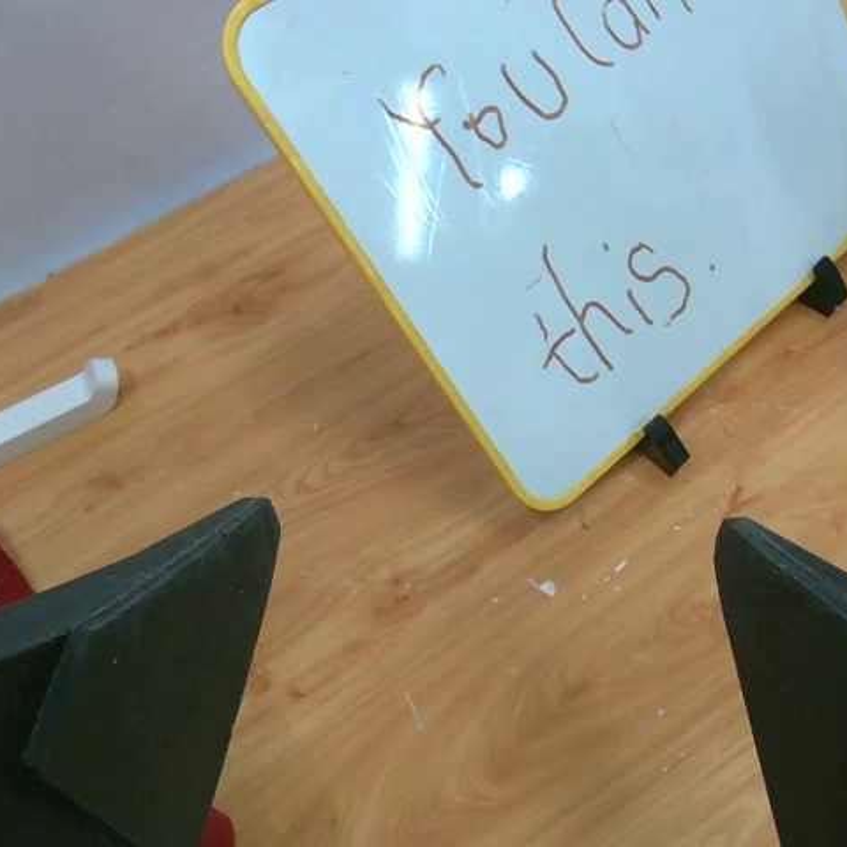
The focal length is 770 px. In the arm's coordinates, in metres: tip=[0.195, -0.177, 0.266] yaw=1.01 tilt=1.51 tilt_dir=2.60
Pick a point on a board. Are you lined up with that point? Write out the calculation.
Board: pixel (590, 168)
Spot straight below the gripper: (589, 793)
Error right in the picture ≈ 0.023 m
Error up in the picture ≈ 0.267 m
Picture right, in the arm's axes = (cos(yaw), sin(yaw)) = (cos(1.01), sin(1.01)) = (0.532, 0.847)
Picture up, in the arm's axes = (-sin(yaw), cos(yaw)) = (-0.847, 0.532)
Move = error right × picture right + error up × picture up = 0.023 × (0.532, 0.847) + 0.267 × (-0.847, 0.532) = (-0.214, 0.162) m
Target = tip + move = (0.195, -0.177) + (-0.214, 0.162) = (-0.019, -0.015) m
Length of the move = √((-0.214)² + 0.162²) = 0.268 m
Lined up (within 0.02 m)? 0.268 ≥ 0.02, so no
